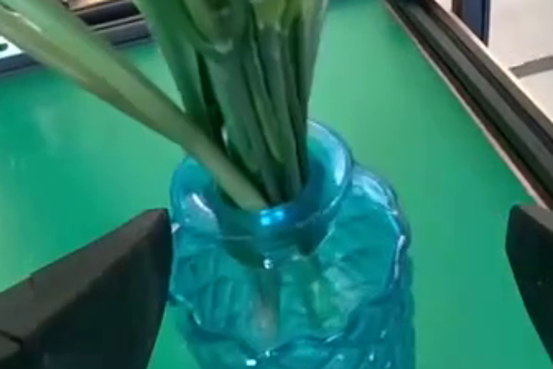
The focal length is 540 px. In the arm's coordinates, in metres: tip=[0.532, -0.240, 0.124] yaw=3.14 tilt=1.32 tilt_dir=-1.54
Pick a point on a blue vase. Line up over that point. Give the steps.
Blue vase: at (285, 297)
Where the gripper would land: (336, 237)
Offset right in the image ~ -0.012 m
Offset up in the image ~ -0.008 m
Image right, in the arm's axes = (cos(yaw), sin(yaw)) = (cos(3.14), sin(3.14)) = (-1.000, 0.002)
Image up, in the arm's axes = (-sin(yaw), cos(yaw)) = (-0.002, -1.000)
Move = offset right * image right + offset up * image up = -0.012 * (-1.000, 0.002) + (-0.008) * (-0.002, -1.000) = (0.012, 0.008) m
Target = tip + move = (0.532, -0.240) + (0.012, 0.008) = (0.544, -0.232) m
Distance to move = sqrt(0.012**2 + 0.008**2) = 0.014 m
Already lined up (within 0.02 m)? 0.014 < 0.02, so yes
